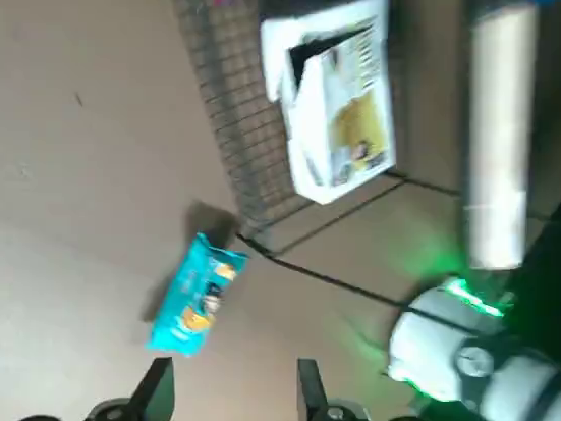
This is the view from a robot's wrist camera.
the teal packet at column 209, row 269 from gripper fingertips: 7.8 inches
